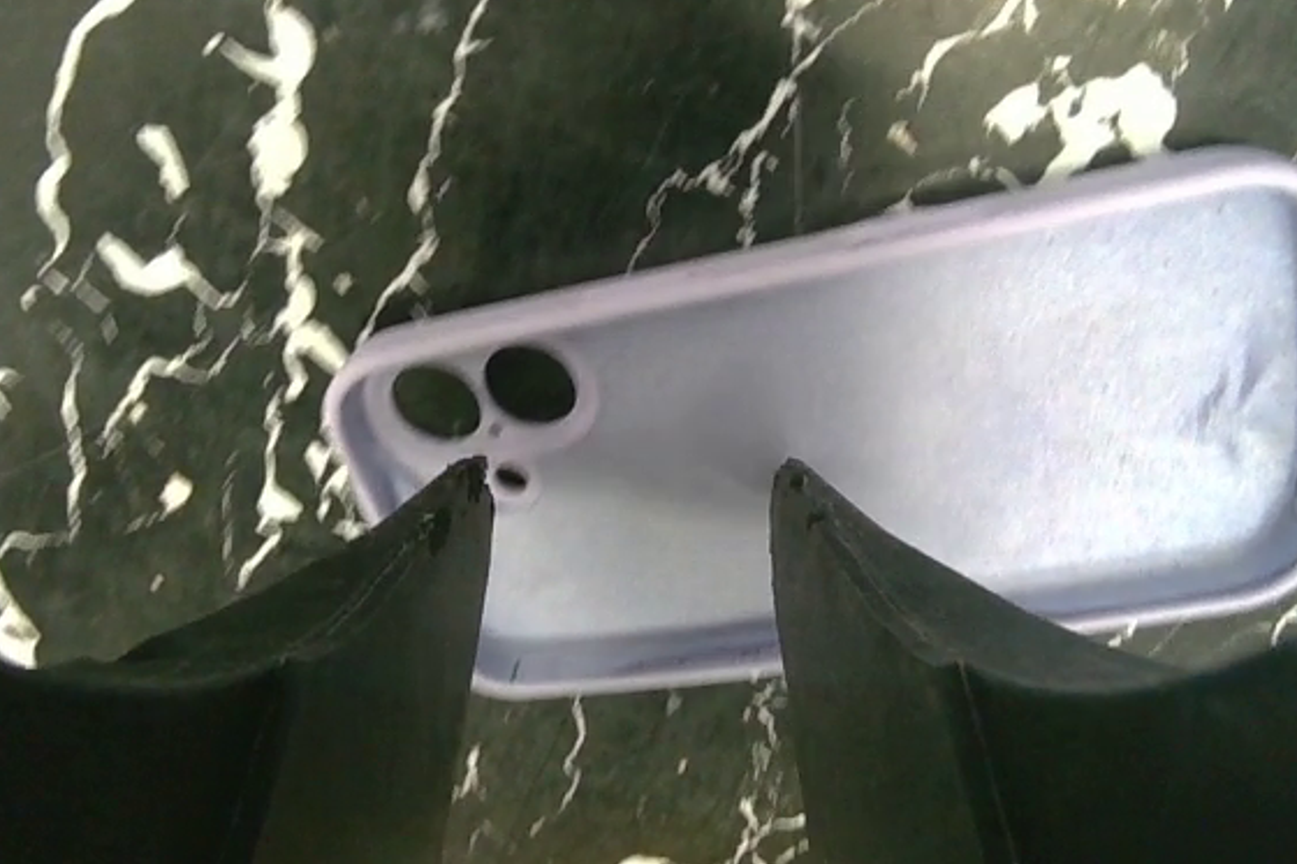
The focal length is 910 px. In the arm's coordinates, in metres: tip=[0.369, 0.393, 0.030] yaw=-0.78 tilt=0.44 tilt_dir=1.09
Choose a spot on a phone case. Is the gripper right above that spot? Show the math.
Phone case: pixel (1071, 383)
Where the gripper would land: (637, 452)
Offset right in the image ≈ 0.068 m
Offset up in the image ≈ 0.018 m
Image right, in the arm's axes = (cos(yaw), sin(yaw)) = (cos(-0.78), sin(-0.78)) = (0.711, -0.703)
Image up, in the arm's axes = (-sin(yaw), cos(yaw)) = (0.703, 0.711)
Move = offset right * image right + offset up * image up = 0.068 * (0.711, -0.703) + 0.018 * (0.703, 0.711) = (0.061, -0.035) m
Target = tip + move = (0.369, 0.393) + (0.061, -0.035) = (0.430, 0.358) m
Length of the move = sqrt(0.061^2 + (-0.035)^2) = 0.070 m
Lined up (within 0.02 m)? 0.070 >= 0.02, so no
